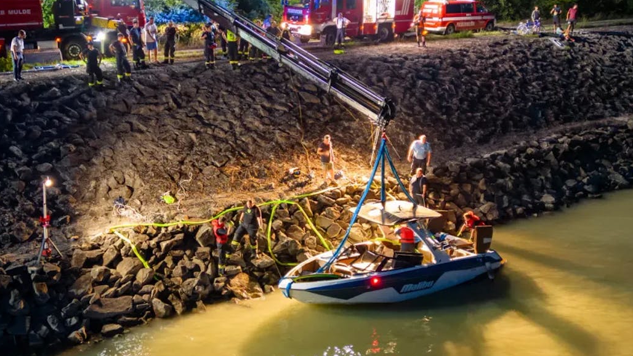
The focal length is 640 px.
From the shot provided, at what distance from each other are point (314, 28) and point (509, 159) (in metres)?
10.7

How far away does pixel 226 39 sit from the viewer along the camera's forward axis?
905 inches

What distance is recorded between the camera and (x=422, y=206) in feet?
47.9

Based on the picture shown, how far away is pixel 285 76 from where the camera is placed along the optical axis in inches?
820

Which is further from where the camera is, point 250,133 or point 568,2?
point 568,2

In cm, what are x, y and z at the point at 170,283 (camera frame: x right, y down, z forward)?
(-299, 215, 1304)

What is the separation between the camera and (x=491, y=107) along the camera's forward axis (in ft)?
77.1

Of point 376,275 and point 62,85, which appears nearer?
point 376,275

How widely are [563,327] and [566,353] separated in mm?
908

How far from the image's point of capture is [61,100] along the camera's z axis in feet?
56.7

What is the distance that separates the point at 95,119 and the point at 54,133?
1223 millimetres

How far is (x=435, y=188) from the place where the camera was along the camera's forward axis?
17899 mm

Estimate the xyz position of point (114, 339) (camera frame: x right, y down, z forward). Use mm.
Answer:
(-3748, 2982, 11818)

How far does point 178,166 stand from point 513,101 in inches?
543

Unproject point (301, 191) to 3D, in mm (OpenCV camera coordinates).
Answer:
(-393, 344, 16176)

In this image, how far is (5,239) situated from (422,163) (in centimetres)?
1007

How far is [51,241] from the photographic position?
1298cm

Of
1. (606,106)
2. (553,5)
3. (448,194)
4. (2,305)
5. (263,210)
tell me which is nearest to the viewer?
(2,305)

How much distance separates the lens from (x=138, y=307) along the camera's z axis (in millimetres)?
12392

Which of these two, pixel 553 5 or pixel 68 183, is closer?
pixel 68 183

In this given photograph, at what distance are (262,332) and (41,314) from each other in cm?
413

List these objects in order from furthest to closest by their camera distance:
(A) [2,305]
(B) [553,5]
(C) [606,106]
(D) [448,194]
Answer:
(B) [553,5] → (C) [606,106] → (D) [448,194] → (A) [2,305]

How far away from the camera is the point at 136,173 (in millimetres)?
15747
